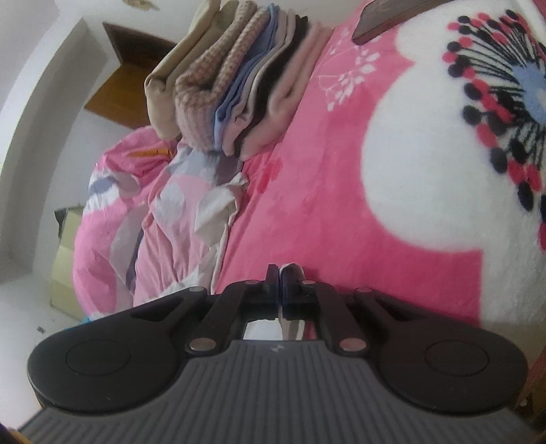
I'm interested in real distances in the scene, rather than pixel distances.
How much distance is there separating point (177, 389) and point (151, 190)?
0.658 meters

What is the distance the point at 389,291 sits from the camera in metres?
0.089

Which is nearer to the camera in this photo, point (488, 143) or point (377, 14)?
point (488, 143)

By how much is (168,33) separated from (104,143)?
48.50 inches

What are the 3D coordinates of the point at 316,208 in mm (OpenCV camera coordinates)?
(26, -5, 173)

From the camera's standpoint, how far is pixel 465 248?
65 millimetres

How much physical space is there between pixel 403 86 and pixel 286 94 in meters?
0.182

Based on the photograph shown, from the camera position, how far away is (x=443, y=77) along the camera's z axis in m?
0.092

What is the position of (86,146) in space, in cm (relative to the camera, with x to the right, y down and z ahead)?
(-185.6, -67.6, 190.5)

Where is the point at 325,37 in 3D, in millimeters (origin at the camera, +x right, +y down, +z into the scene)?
(63, -234, 272)

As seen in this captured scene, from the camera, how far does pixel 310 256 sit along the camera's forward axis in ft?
0.513

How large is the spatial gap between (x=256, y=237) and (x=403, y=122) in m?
0.198

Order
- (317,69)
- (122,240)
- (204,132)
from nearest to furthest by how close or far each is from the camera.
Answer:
1. (317,69)
2. (204,132)
3. (122,240)

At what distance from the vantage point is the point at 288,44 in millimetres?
268

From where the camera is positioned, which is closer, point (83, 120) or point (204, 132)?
point (204, 132)

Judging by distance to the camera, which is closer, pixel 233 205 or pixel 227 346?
pixel 227 346

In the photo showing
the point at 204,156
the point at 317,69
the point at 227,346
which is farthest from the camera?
the point at 204,156

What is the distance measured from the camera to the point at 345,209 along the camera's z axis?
0.455ft

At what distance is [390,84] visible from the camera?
0.132 meters

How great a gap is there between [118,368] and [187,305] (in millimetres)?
35

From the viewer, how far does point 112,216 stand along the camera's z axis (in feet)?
2.055

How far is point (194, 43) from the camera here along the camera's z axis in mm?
285

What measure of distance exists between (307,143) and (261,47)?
156 mm
